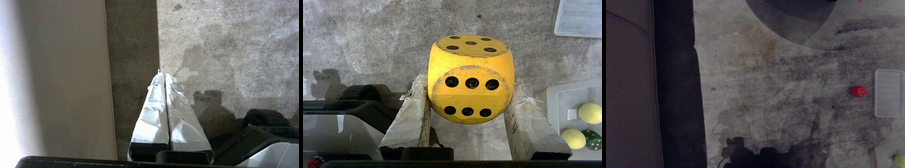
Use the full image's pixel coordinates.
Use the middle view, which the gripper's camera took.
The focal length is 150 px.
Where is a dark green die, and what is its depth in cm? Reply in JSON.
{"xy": [593, 140], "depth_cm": 49.1}
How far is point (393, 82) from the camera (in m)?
0.534
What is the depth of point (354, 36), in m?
0.499
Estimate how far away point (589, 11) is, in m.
0.437
